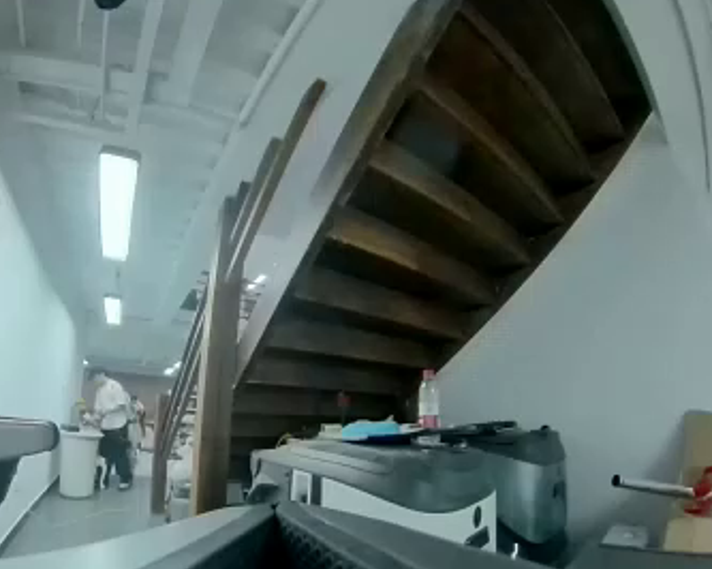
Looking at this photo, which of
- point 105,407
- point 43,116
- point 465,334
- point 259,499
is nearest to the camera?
point 259,499

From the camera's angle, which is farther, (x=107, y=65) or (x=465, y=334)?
(x=465, y=334)

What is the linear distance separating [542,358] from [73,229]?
3350mm

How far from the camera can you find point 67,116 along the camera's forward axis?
1.02 meters

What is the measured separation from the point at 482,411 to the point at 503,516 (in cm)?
77.2

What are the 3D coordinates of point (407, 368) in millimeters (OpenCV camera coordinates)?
(327, 511, 1980)

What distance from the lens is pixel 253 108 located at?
1254 millimetres

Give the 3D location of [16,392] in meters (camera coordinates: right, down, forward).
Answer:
(-2.271, 0.653, 1.348)

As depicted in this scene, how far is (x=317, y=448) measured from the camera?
80.5 cm

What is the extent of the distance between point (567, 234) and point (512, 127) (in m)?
0.70

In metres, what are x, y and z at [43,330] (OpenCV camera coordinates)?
(-2.451, 0.273, 1.811)

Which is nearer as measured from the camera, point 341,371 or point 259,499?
point 259,499

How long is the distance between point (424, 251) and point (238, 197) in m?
1.04

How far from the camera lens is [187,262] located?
248.6cm

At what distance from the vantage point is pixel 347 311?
5.016ft

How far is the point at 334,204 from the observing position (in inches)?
42.26

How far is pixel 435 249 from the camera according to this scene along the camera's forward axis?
1541 mm

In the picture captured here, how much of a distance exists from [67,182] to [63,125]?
32.97 inches

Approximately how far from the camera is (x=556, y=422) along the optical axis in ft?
4.85

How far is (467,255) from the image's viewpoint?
1647 millimetres

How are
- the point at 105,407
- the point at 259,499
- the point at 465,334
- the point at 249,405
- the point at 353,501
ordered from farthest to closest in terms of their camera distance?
the point at 105,407 > the point at 465,334 > the point at 249,405 > the point at 259,499 > the point at 353,501

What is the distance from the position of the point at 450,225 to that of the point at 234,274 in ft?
3.42
